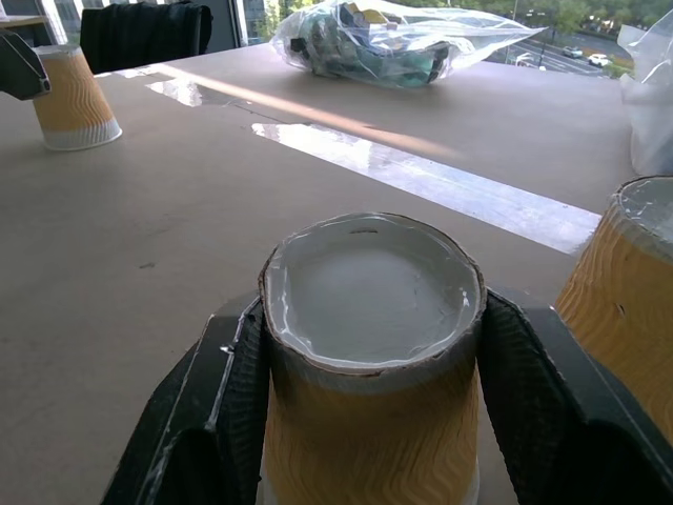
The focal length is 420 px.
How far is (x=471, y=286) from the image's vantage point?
0.295 ft

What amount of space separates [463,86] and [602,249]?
0.468 meters

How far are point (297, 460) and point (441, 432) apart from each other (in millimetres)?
32

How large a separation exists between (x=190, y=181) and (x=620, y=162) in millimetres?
348

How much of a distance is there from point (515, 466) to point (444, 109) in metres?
0.442

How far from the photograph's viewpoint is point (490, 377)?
8.8 cm

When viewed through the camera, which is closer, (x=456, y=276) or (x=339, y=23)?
(x=456, y=276)

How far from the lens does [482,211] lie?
279 mm

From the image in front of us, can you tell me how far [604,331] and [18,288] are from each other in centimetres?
28.2

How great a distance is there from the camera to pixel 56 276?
241mm

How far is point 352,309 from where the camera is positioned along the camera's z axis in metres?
0.090

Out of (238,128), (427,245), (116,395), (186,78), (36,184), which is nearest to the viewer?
(427,245)

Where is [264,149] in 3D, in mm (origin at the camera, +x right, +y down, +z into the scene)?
(-61, -94, 383)

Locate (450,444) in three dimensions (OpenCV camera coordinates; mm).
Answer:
(26, 41, 89)

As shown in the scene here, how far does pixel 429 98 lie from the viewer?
500 millimetres

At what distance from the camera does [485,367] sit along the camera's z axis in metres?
0.091

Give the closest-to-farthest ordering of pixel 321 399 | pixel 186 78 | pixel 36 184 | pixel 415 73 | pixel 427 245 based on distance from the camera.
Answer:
pixel 321 399 → pixel 427 245 → pixel 36 184 → pixel 415 73 → pixel 186 78

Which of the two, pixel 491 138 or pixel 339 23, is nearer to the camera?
pixel 491 138

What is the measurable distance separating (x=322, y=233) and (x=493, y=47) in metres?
0.477

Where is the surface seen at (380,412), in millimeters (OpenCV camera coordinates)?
(9, 30, 77)

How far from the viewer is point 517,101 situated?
0.479 meters

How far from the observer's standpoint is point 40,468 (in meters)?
0.148

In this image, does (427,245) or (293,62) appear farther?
(293,62)
